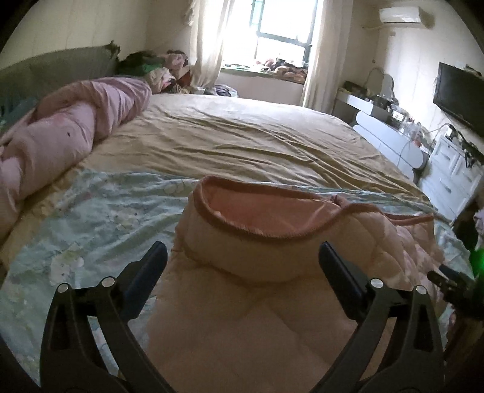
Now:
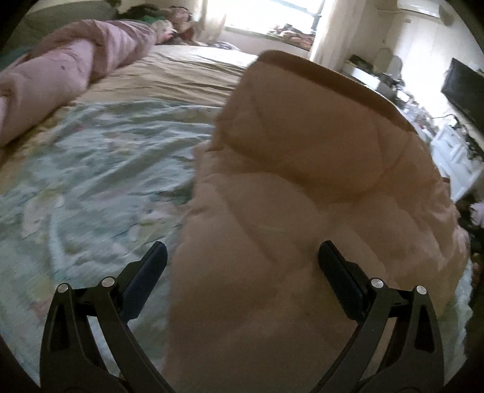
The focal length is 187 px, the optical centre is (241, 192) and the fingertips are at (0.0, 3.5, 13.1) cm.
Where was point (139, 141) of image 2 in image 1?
[138, 216]
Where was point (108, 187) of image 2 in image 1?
[116, 255]
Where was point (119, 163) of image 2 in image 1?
[124, 235]
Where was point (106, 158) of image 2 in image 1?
[113, 230]
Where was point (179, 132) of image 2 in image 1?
[169, 207]
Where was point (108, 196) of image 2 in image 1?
[116, 263]
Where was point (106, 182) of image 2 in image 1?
[115, 251]
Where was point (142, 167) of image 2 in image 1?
[141, 241]
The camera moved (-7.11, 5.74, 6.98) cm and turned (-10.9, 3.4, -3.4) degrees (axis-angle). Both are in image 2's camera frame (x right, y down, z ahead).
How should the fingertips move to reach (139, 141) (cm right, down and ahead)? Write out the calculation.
Match in image 1: (138, 216)
Lens distortion: too large to triangulate
Estimated depth ≈ 27.5 cm
Right of the camera ≈ -17.3 cm
Down from the camera ≈ -8.7 cm
From the fingertips = (right, down, depth) − fingertips = (-17.3, -8.7, 27.5) − (0.0, 3.5, 13.1) = (-17.3, -12.2, 14.4) cm
Between the fingers? no
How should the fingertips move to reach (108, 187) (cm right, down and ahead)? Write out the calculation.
Match in image 1: (116, 255)
Lens distortion: too large to triangulate
Estimated depth ≈ 21.0 cm
Right of the camera ≈ -18.3 cm
Down from the camera ≈ -0.7 cm
From the fingertips = (right, down, depth) − fingertips = (-18.3, -0.7, 21.0) − (0.0, 3.5, 13.1) = (-18.3, -4.2, 7.9) cm
Between the fingers? no
